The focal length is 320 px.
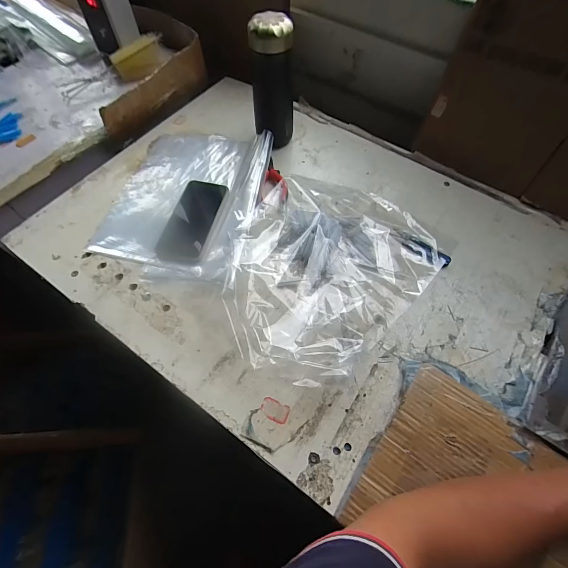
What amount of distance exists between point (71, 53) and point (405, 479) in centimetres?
109.3

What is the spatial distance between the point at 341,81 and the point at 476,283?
0.559 meters

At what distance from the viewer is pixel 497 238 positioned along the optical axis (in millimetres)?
545

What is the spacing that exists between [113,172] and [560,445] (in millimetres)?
818

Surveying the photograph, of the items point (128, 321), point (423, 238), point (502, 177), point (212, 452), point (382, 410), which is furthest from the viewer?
point (212, 452)

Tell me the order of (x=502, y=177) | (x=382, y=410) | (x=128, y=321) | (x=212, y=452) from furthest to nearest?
(x=212, y=452) > (x=502, y=177) > (x=128, y=321) > (x=382, y=410)

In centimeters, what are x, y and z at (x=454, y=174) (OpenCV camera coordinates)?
(32.3, -20.7, 60.9)

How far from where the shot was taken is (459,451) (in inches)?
15.38

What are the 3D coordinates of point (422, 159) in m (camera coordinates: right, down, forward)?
(0.273, -0.246, 0.634)

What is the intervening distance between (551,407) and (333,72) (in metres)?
0.767

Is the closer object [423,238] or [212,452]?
[423,238]

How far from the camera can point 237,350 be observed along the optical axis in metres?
0.445

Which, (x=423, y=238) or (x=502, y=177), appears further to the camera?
(x=502, y=177)

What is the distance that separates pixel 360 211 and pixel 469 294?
0.729 feet

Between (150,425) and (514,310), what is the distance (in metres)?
0.718

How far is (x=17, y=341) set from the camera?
93.5 cm

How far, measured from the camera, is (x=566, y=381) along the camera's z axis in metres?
0.422

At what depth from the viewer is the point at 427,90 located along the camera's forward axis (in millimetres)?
629

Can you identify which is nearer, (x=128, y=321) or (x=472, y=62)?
(x=128, y=321)

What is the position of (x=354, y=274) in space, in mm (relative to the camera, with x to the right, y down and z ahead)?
(108, -14, 497)

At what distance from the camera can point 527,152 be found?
1.820 ft

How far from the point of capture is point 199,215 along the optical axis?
0.553m

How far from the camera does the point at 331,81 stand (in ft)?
2.515
